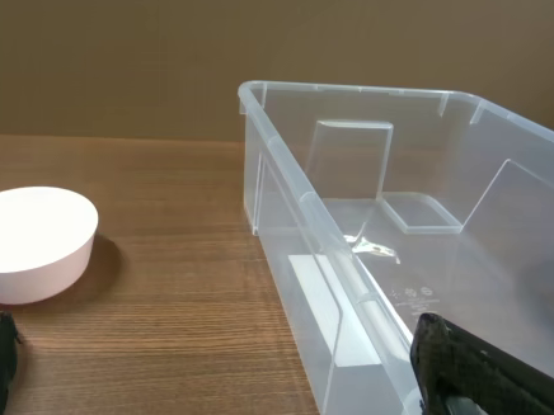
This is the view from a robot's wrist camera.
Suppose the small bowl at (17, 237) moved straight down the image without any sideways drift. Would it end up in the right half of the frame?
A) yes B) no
B
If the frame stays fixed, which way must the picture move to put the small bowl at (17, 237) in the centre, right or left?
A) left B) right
B
